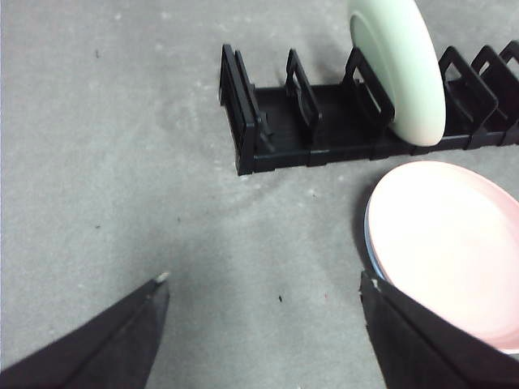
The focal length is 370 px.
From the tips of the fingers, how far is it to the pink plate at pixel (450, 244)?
approx 32.7 cm
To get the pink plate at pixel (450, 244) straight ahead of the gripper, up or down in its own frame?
down
